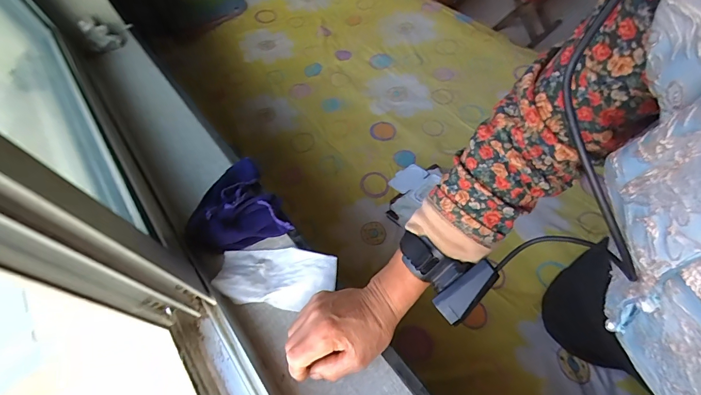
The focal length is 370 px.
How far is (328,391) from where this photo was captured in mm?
377

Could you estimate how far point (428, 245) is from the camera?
0.364 m

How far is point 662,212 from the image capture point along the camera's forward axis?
17.5cm

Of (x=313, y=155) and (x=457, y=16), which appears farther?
(x=457, y=16)

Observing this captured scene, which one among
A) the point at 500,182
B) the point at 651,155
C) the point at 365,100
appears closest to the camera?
the point at 651,155

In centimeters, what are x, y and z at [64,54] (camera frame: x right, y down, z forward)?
(-49.0, -24.5, 63.0)

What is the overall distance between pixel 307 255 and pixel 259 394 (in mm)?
155

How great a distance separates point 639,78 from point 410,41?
119.7cm

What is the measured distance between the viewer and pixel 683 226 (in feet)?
0.545

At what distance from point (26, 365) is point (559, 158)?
1908mm

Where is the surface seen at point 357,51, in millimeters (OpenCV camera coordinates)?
(26, -510, 1291)

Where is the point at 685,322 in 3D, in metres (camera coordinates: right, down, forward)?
(0.193, 0.072, 0.212)

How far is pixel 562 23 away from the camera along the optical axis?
6.994 ft

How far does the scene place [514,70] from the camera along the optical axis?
42.92 inches

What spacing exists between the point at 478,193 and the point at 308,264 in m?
0.217

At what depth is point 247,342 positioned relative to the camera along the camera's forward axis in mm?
405

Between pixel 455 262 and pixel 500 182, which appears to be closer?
pixel 500 182

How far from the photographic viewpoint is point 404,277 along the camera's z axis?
37.3 centimetres

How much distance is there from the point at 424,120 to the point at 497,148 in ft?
2.528

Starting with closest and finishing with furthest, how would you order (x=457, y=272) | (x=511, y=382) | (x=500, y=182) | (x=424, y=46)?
(x=500, y=182)
(x=457, y=272)
(x=511, y=382)
(x=424, y=46)

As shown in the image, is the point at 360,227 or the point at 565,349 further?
the point at 360,227

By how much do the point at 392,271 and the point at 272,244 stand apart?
17.3 cm

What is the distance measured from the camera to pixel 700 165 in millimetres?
151
